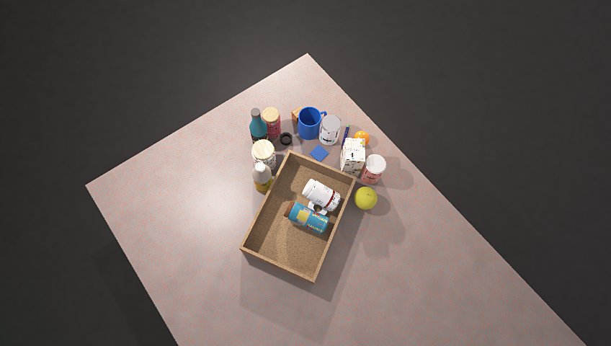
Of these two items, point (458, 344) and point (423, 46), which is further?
point (423, 46)

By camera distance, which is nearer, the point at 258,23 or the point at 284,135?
the point at 284,135

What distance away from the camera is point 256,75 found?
2.31m

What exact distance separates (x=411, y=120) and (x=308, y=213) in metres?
1.39

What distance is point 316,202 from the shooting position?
44.77 inches

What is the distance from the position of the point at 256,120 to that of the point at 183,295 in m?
0.61

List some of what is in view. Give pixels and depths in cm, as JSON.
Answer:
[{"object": "tile", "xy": [318, 153], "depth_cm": 128.1}, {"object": "bottle", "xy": [258, 126], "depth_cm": 112.6}, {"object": "jar", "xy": [264, 153], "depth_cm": 113.7}]

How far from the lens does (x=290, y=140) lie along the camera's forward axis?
127.9 centimetres

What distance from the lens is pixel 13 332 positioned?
1678 millimetres

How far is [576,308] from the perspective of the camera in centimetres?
182.8

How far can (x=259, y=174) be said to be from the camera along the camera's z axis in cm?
108.4

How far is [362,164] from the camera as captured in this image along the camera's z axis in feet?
3.78

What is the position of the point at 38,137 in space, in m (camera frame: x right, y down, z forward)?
(-1.635, -0.218, 2.074)

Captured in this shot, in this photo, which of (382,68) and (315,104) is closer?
(315,104)

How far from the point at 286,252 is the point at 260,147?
0.36 metres

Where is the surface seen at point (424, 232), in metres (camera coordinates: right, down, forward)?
(0.416, 0.209, 1.188)

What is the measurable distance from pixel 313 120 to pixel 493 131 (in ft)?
4.94

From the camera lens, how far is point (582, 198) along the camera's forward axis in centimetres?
206.8
